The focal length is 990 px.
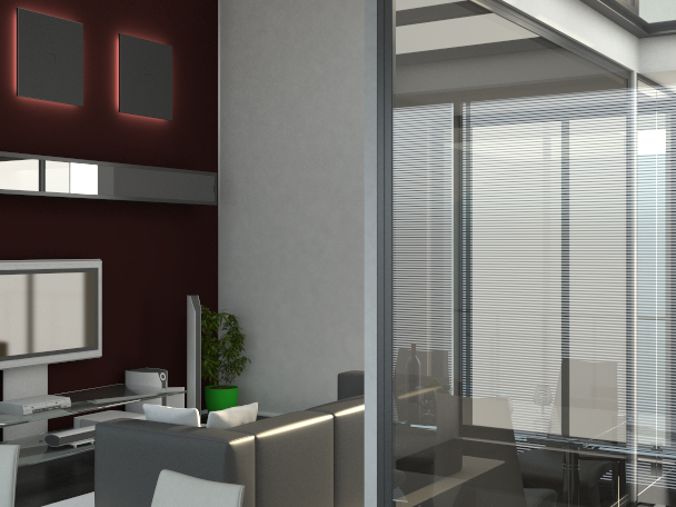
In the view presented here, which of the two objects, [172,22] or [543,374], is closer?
[543,374]

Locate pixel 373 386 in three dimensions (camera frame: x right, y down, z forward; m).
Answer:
(0.12, 0.47, 3.47)

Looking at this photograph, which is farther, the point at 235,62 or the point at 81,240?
the point at 235,62

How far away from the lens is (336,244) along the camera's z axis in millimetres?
8883

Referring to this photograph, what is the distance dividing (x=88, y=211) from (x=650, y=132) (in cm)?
593

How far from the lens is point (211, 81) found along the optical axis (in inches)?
374

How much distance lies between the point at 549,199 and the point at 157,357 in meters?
6.24

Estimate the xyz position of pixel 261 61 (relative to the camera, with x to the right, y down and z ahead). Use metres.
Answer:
(-0.72, -1.82, 9.30)

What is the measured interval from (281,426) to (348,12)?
15.6 ft

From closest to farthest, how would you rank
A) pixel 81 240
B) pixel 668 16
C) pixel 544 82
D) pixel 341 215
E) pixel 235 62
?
1. pixel 668 16
2. pixel 544 82
3. pixel 81 240
4. pixel 341 215
5. pixel 235 62

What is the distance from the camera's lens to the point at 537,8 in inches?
124

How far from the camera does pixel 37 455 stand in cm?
681

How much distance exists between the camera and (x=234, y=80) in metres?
9.47

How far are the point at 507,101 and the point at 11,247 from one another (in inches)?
205

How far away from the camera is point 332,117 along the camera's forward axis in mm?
8892

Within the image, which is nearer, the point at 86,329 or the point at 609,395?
the point at 609,395

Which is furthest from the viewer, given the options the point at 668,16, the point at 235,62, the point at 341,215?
the point at 235,62

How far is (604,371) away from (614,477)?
320 mm

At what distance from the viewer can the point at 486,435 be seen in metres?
3.26

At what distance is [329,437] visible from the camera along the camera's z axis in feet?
18.1

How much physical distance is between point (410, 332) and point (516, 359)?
0.38m

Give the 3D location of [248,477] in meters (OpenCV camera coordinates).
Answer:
(-0.44, 1.11, 4.86)

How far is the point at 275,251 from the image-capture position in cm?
923
